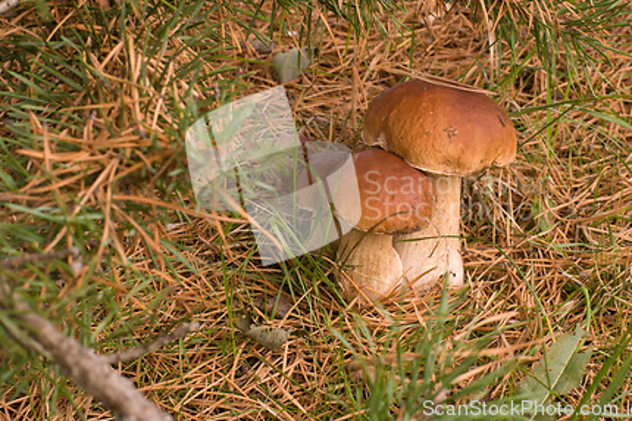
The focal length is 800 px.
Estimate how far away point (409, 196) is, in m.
0.43
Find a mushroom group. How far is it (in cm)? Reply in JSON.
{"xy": [441, 161], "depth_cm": 43.0}
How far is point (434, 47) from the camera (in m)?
0.58
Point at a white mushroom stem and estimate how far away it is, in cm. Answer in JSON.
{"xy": [435, 239], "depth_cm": 47.2}
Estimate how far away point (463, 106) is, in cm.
43.4
